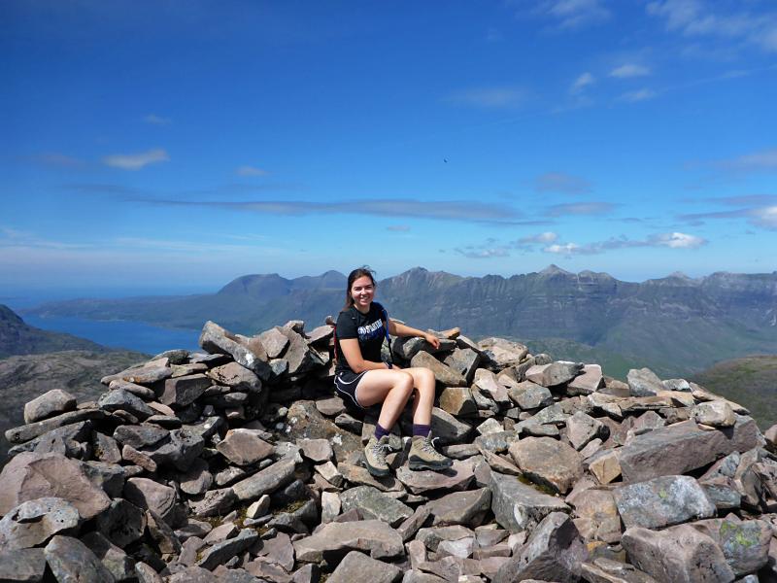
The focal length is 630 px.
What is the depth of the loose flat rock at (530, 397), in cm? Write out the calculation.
Edge pixels: (508, 395), (552, 395)
Real size ≈ 25.0 cm
Size in pixels = 552 − 508 = 44 px
Depth = focal length × real size / size in pixels = 630 × 25.0 / 44 = 358.0 cm
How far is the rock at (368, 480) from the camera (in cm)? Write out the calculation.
Edge pixels: (338, 470), (403, 486)
Real size ≈ 33.2 cm
Size in pixels = √((403 − 338)² + (486 − 470)²) = 67 px
Depth = focal length × real size / size in pixels = 630 × 33.2 / 67 = 312.2 cm
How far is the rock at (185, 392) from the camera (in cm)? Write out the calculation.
Edge pixels: (159, 394), (210, 386)
Real size ≈ 29.3 cm
Size in pixels = √((210 − 159)² + (394 − 386)²) = 52 px
Depth = focal length × real size / size in pixels = 630 × 29.3 / 52 = 355.0 cm
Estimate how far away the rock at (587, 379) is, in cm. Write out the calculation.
Edge pixels: (598, 364), (571, 395)
Real size ≈ 25.8 cm
Size in pixels = √((598 − 571)² + (395 − 364)²) = 41 px
Depth = focal length × real size / size in pixels = 630 × 25.8 / 41 = 396.4 cm
